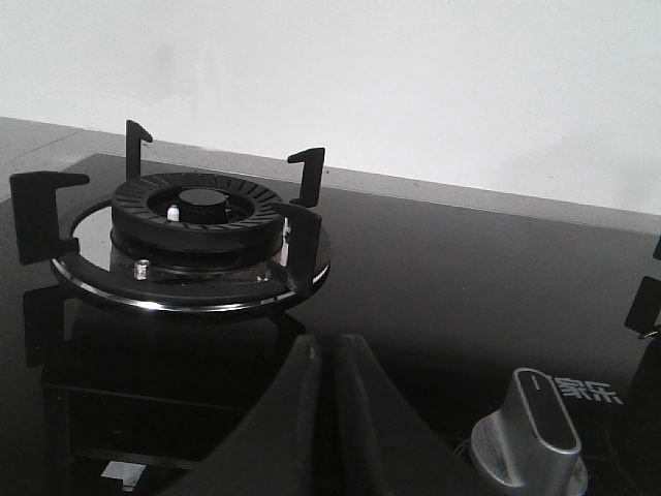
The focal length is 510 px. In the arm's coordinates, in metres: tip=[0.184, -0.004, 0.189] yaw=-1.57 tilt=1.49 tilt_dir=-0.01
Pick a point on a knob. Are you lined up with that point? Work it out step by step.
Knob: at (532, 424)
Going straight down, the gripper lands: below the image
Offset right in the image ≈ 0.077 m
Offset up in the image ≈ 0.040 m
Image right, in the arm's axes = (cos(yaw), sin(yaw)) = (cos(-1.57), sin(-1.57)) = (0.001, -1.000)
Image up, in the arm's axes = (-sin(yaw), cos(yaw)) = (1.000, 0.001)
Move = offset right × image right + offset up × image up = 0.077 × (0.001, -1.000) + 0.040 × (1.000, 0.001) = (0.040, -0.077) m
Target = tip + move = (0.184, -0.004) + (0.040, -0.077) = (0.224, -0.081) m
Length of the move = √(0.040² + (-0.077)²) = 0.087 m
Lined up (within 0.02 m)? 0.087 ≥ 0.02, so no
